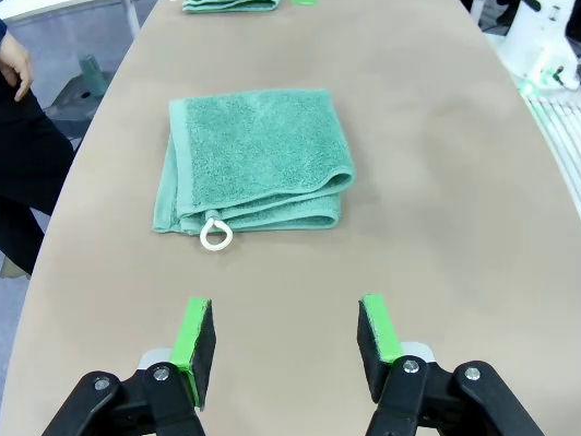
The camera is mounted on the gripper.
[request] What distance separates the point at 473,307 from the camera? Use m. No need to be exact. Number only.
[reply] 0.32
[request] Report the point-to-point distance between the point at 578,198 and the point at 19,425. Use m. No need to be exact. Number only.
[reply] 0.83
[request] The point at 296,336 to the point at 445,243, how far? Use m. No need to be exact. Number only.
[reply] 0.17
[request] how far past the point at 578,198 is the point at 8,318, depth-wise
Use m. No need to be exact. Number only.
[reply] 0.63
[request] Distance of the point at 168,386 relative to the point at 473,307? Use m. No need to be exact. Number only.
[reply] 0.31
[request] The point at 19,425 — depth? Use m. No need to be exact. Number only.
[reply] 0.26
